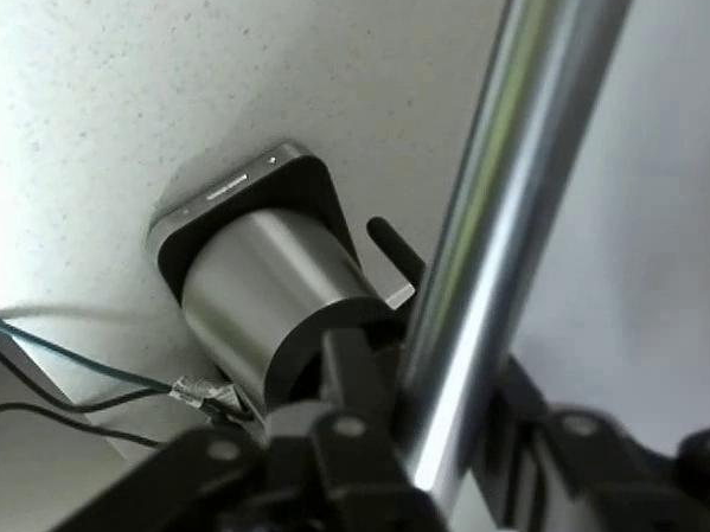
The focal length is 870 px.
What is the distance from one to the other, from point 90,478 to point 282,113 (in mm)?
483

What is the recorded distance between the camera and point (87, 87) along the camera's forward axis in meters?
0.653

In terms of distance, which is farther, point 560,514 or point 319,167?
point 319,167

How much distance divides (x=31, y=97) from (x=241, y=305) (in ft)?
0.753

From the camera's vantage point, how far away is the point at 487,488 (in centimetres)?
14.9

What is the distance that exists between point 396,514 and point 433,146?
81.1 centimetres

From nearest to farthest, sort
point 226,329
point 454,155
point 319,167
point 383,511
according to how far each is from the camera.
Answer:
1. point 383,511
2. point 226,329
3. point 319,167
4. point 454,155

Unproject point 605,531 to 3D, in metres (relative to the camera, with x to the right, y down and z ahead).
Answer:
(0.027, 0.030, 0.099)

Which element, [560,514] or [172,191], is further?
[172,191]

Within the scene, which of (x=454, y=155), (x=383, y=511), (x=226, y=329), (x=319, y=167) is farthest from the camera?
(x=454, y=155)

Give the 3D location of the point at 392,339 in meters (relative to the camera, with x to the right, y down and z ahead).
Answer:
(0.027, 0.055, 0.656)

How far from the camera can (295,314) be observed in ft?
2.235

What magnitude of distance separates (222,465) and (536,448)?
0.046 meters

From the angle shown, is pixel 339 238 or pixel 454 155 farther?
pixel 454 155

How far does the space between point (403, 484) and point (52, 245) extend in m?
0.656

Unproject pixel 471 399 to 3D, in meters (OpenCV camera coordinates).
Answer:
(0.019, 0.022, 0.144)

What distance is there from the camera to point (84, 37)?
632 millimetres

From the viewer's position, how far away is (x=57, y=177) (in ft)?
2.223

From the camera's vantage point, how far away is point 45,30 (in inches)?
24.12

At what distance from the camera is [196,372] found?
0.879m

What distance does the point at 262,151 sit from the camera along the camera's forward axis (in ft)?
2.554

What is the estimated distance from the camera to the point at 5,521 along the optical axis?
37.08 inches

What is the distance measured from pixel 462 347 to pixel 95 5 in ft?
1.852
